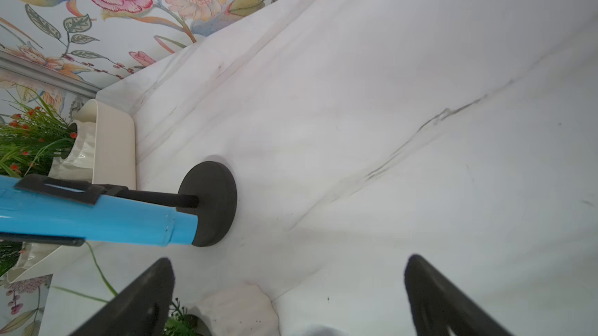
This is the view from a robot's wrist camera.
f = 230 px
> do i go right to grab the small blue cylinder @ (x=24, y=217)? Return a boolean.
false
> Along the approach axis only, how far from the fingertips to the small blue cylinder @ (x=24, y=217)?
53 millimeters along the approach axis.
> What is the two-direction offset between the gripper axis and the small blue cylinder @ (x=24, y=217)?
You'd move 175 millimeters to the left and 23 millimeters down.
